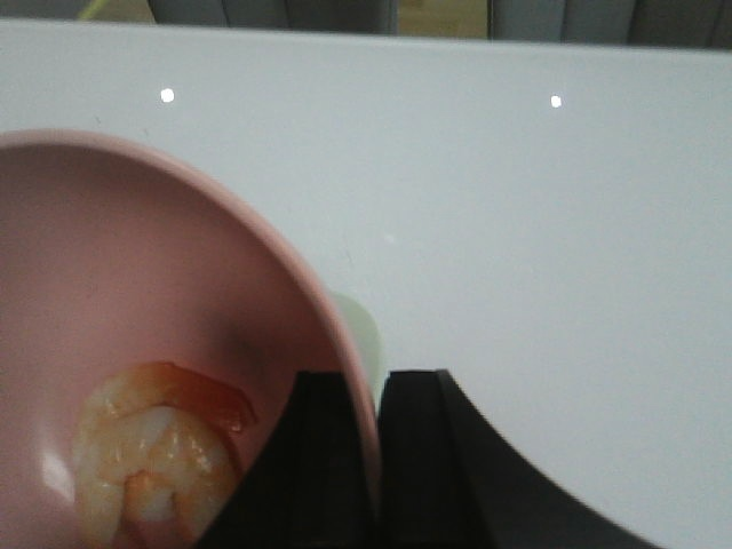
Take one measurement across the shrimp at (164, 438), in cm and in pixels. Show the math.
True span ~ 3.8 cm
Edges: (160, 362), (169, 519)
Span in pixels = sqrt((169 - 160)**2 + (519 - 362)**2) = 157 px
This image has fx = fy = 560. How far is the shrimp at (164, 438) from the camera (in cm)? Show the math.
Depth = focal length * true span / span in pixels = 560 * 3.8 / 157 = 13.6 cm
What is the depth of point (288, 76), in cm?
55.0
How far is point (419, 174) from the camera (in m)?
0.459
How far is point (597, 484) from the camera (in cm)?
31.1
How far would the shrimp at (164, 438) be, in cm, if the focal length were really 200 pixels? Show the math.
Depth = focal length * true span / span in pixels = 200 * 3.8 / 157 = 4.8 cm
